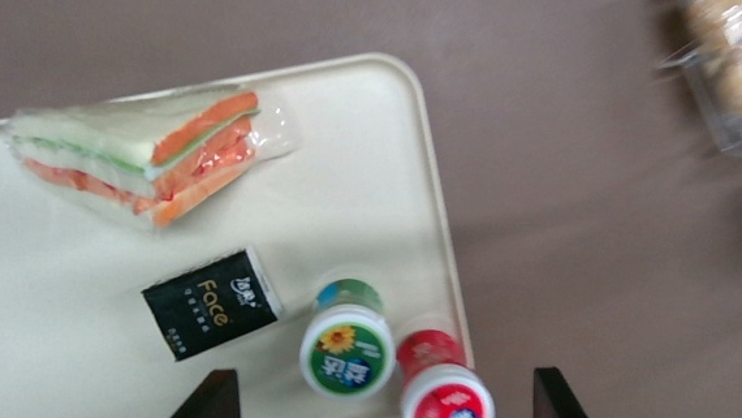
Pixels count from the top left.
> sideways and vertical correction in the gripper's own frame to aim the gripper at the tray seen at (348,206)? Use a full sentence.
The gripper should go 45 millimetres to the left and 22 millimetres up.
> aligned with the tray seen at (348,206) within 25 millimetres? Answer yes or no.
No.
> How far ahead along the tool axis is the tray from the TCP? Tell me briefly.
Close to 214 millimetres.
